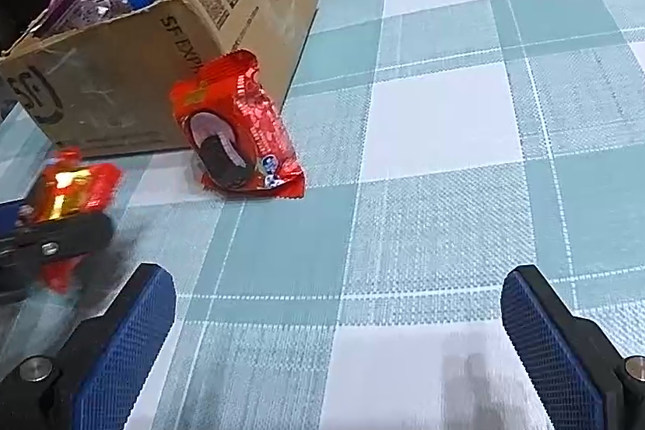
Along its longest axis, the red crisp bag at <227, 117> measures 7.8 cm.
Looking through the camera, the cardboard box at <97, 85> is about 30.2 cm away.
